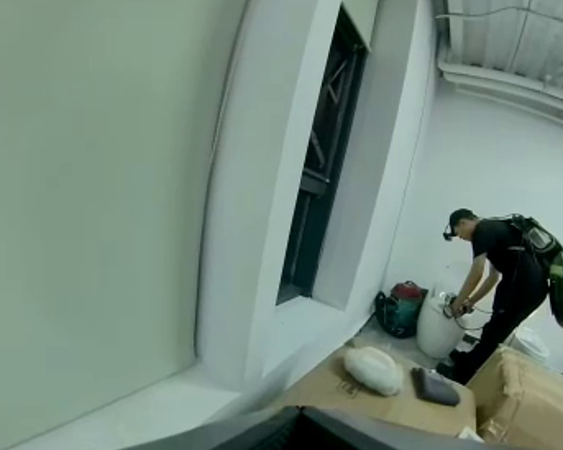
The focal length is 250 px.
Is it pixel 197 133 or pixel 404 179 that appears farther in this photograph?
pixel 404 179

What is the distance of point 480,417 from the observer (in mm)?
447

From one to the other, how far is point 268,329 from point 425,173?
2.353 m

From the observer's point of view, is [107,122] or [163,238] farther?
[163,238]

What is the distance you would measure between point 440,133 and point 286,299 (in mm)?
2238

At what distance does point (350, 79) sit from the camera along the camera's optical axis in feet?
4.053

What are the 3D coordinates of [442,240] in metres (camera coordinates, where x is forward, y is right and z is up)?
(2.188, 1.592, -0.089)

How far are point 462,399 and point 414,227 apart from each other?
6.754ft

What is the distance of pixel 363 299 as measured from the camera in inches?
64.27

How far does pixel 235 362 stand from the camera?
597 millimetres

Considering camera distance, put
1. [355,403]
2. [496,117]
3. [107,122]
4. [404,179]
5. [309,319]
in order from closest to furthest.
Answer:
1. [107,122]
2. [355,403]
3. [309,319]
4. [404,179]
5. [496,117]

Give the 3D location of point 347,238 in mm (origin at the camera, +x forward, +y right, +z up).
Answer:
(1284, 345, -66)

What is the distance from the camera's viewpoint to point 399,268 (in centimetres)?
238.7

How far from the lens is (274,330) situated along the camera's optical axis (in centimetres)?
96.8

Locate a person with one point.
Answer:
[501, 286]

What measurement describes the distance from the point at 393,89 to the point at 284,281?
1198mm

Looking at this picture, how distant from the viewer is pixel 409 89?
49.15 inches

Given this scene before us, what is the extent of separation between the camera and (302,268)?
140.9 cm
